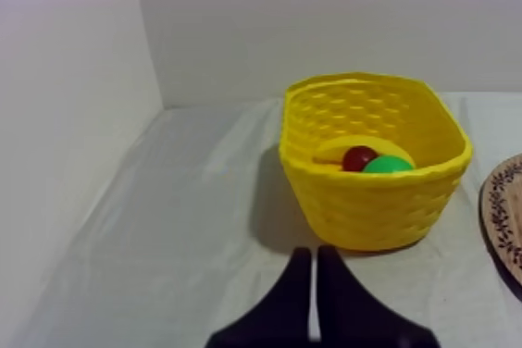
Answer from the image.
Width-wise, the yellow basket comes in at 6.8 inches.
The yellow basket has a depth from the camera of 12.5 inches.
